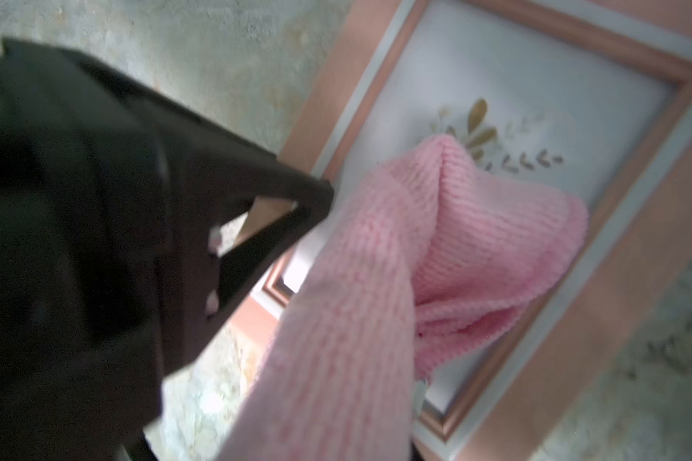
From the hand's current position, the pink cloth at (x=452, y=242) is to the right.
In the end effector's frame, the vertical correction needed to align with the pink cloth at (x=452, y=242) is 1.8 inches up.
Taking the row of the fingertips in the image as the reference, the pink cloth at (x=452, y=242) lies above it.
